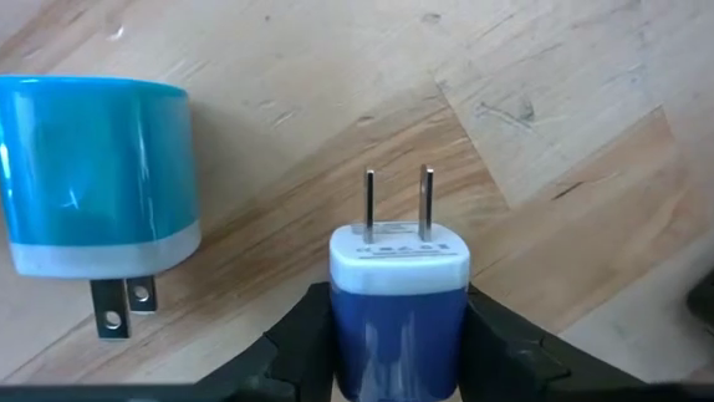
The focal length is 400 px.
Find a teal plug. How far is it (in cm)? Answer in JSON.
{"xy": [91, 168], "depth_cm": 6.6}
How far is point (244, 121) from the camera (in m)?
0.093
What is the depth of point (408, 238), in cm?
9.0
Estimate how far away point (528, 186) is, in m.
0.106
